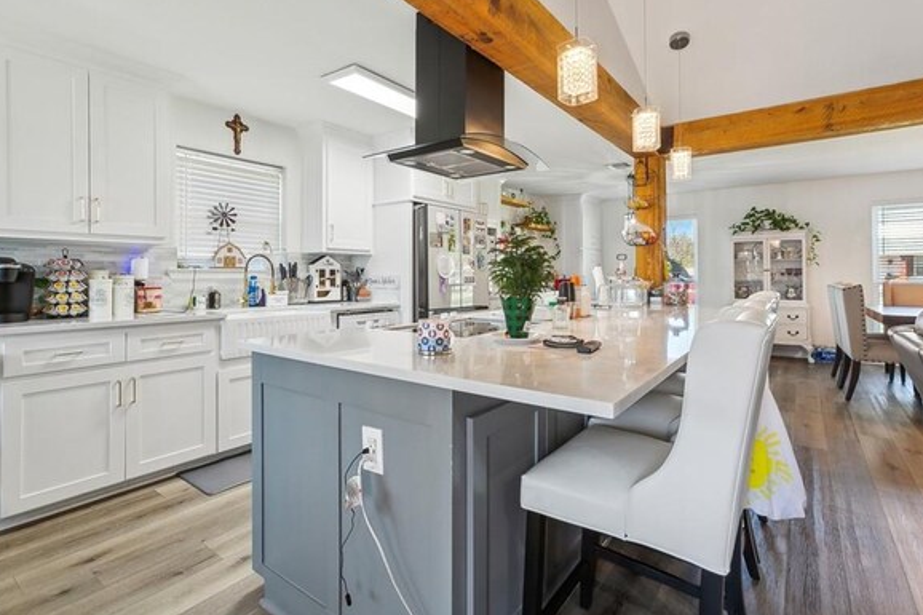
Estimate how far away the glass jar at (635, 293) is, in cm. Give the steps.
Edges: (618, 293), (648, 293)
Physical size ~ 23.8 cm
Size in pixels = 648 - 618 = 30 px
Focal length ~ 460 px
Distance = focal length * physical size / size in pixels = 460 * 23.8 / 30 = 364.9 cm
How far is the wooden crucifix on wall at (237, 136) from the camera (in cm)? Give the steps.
Edges: (229, 118), (240, 154)
Physical size ~ 28.8 cm
Size in pixels = sqrt((240 - 229)**2 + (154 - 118)**2) = 38 px
Distance = focal length * physical size / size in pixels = 460 * 28.8 / 38 = 348.6 cm
